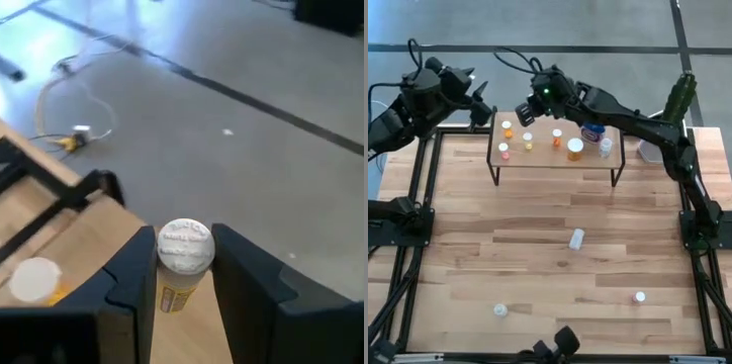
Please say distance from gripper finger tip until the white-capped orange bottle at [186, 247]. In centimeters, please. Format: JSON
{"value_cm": 1.5}
